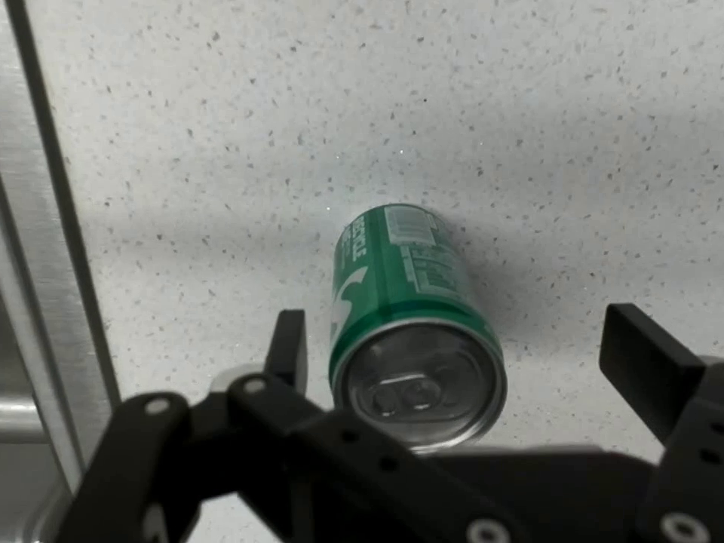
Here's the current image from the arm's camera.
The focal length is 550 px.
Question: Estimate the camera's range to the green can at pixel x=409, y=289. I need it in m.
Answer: 0.174

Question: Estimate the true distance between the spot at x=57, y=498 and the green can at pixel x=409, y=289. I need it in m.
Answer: 0.375

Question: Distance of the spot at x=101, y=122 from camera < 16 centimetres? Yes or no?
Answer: no

